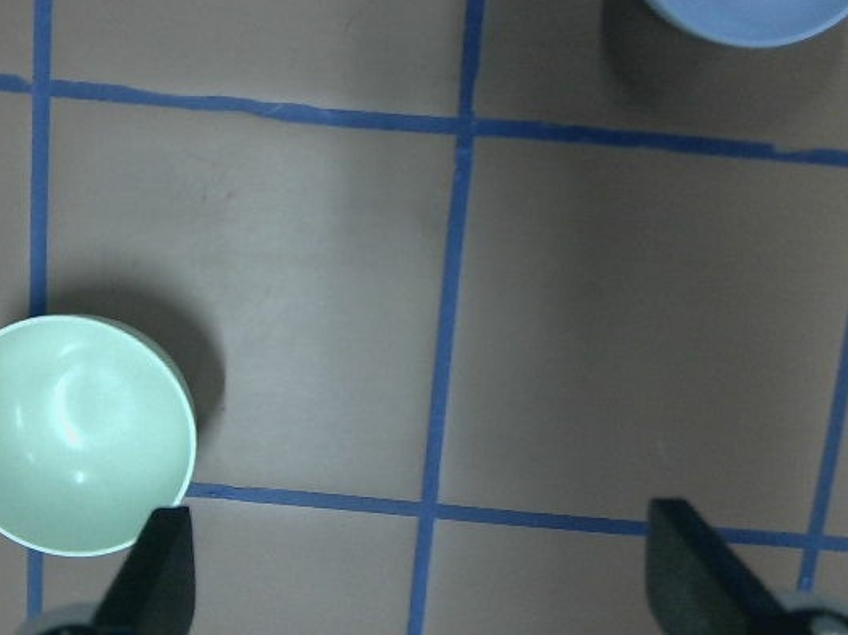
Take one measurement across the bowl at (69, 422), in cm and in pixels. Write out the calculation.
True size: about 13.2 cm
Opposite edges: (68, 316), (68, 555)
Size in pixels = 555 - 316 = 239 px
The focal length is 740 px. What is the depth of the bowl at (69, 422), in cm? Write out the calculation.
Depth = focal length * true size / size in pixels = 740 * 13.2 / 239 = 40.9 cm
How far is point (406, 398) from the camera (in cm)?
45.2
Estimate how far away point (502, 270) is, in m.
0.440
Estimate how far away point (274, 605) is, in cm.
47.5
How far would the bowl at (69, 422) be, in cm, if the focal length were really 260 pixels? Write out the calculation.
Depth = focal length * true size / size in pixels = 260 * 13.2 / 239 = 14.4 cm
